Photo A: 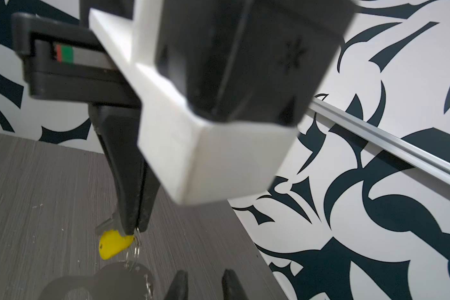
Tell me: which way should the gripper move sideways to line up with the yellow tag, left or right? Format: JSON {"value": "left"}
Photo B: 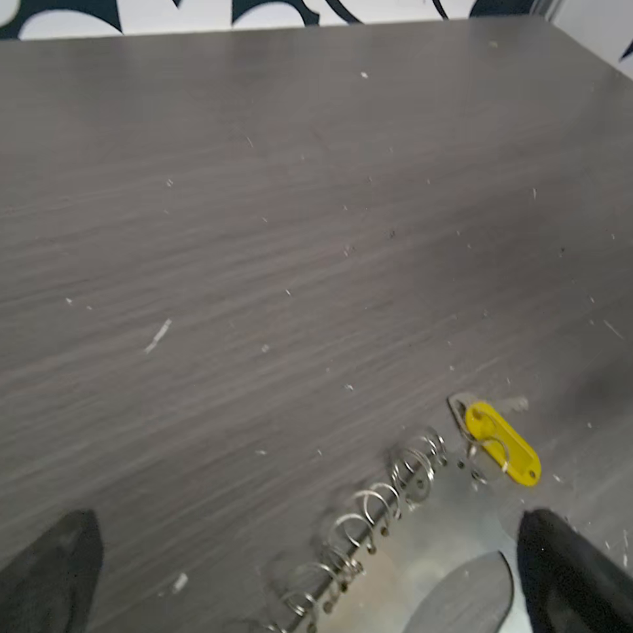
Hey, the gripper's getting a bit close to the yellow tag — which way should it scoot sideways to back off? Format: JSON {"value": "left"}
